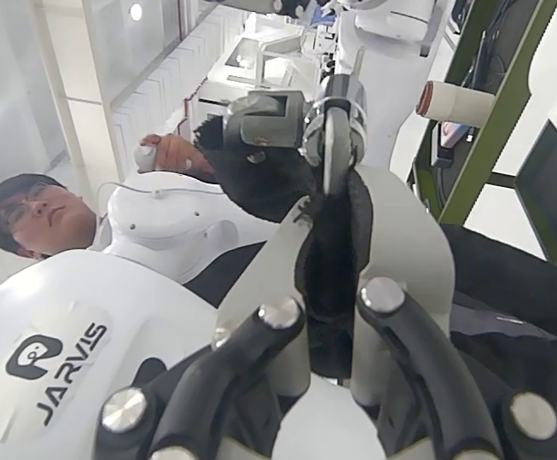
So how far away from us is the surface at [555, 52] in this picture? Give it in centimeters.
47.9 cm.
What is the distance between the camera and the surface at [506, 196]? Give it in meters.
1.913 m.
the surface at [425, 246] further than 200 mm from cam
No.
